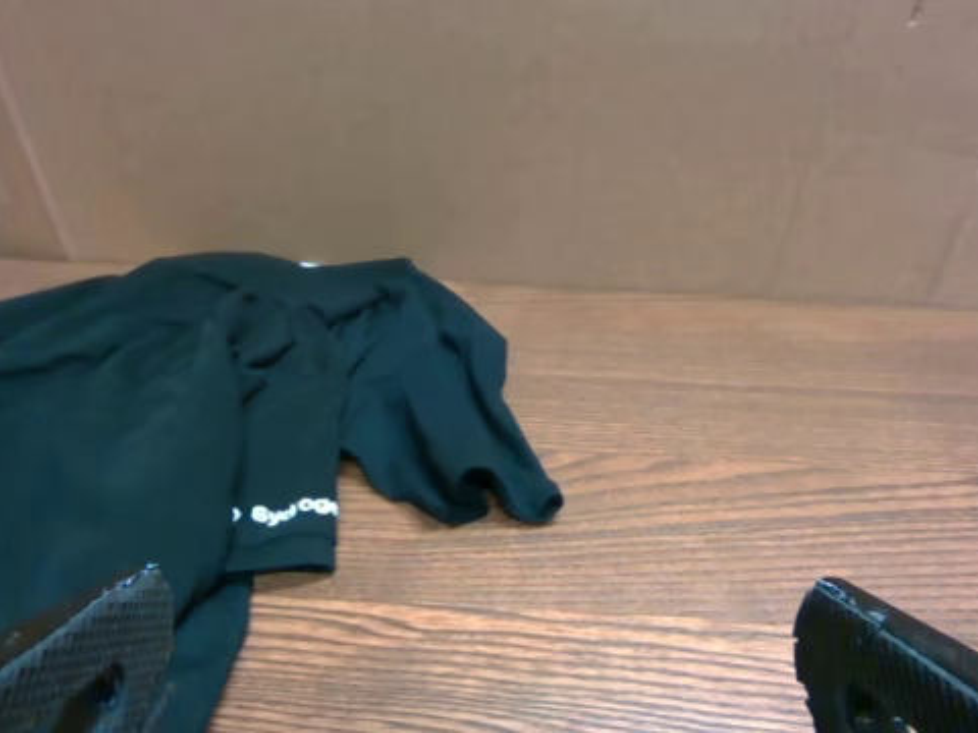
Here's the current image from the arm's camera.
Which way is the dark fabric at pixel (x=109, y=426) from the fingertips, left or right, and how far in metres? left by 0.217
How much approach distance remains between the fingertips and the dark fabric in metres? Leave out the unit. 0.252
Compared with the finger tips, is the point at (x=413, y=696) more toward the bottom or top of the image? bottom
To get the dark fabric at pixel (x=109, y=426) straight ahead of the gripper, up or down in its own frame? down
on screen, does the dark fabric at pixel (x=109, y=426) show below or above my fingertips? above
